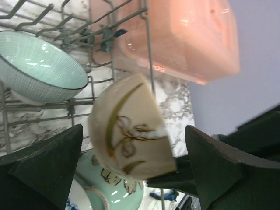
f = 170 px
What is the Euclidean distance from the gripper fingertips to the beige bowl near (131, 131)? 1.1 cm
